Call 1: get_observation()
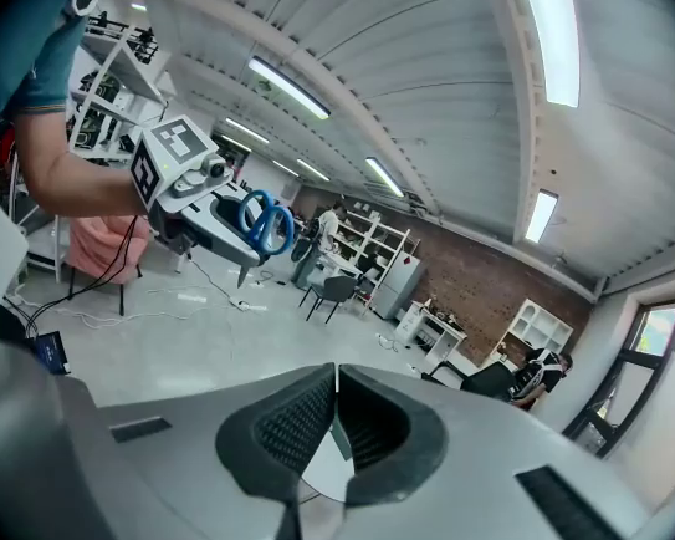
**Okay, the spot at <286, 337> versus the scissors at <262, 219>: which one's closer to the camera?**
The scissors at <262, 219>, by the look of it.

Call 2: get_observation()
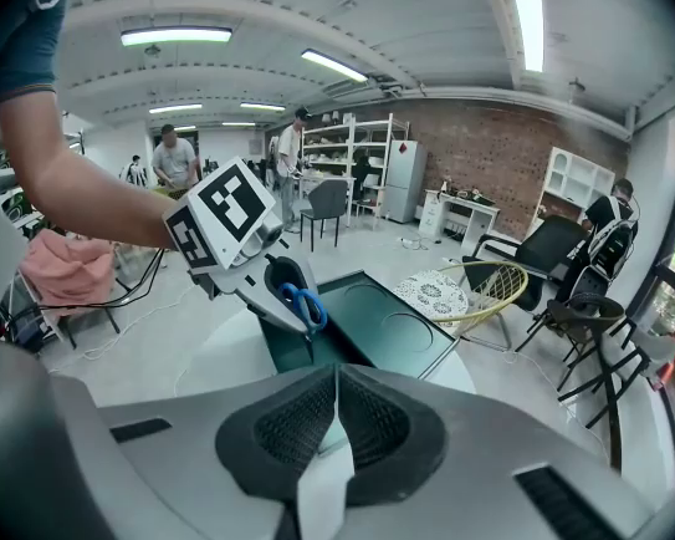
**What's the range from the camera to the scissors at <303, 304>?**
That's 0.22 m.

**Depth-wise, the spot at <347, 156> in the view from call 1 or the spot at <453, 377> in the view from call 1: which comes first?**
That's the spot at <453, 377> in the view from call 1.

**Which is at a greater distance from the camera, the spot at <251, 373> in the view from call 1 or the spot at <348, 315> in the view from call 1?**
My answer is the spot at <348, 315> in the view from call 1.

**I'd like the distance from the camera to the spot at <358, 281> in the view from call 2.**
I'd say 0.42 m.

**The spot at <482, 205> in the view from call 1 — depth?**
Its depth is about 3.18 m.

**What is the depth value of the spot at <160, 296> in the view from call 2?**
1.52 m or so.

